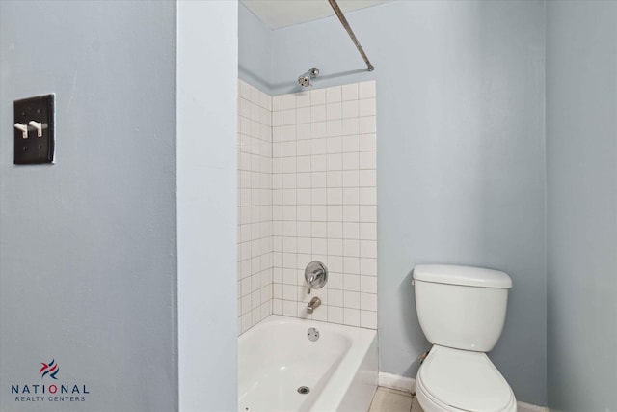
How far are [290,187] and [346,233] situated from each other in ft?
1.61

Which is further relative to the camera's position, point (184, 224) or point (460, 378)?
point (460, 378)

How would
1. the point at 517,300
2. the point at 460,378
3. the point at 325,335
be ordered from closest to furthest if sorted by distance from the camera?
the point at 460,378 < the point at 517,300 < the point at 325,335

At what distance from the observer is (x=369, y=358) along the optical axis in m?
1.77

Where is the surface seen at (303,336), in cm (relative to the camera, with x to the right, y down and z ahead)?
(-3, 83, 203)

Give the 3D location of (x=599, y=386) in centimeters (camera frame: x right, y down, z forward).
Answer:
(93, 58, 103)

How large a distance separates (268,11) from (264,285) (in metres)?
1.75

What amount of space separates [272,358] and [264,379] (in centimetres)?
14

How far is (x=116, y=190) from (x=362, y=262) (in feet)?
5.45

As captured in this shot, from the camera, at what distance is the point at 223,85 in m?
0.51

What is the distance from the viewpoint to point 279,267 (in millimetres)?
2197

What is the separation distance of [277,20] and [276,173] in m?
1.00

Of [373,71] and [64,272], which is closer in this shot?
[64,272]

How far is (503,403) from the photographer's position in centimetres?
120

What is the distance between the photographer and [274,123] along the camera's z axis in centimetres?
221

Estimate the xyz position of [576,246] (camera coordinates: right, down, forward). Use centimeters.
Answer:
(104, 16, 123)

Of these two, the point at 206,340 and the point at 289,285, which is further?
the point at 289,285

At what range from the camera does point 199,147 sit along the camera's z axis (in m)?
0.46

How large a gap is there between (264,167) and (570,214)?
162cm

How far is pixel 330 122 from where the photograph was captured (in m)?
2.04

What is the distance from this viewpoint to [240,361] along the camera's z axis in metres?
1.78

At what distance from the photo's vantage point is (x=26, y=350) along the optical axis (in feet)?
1.86

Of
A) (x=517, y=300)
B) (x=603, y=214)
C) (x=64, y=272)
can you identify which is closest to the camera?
(x=64, y=272)
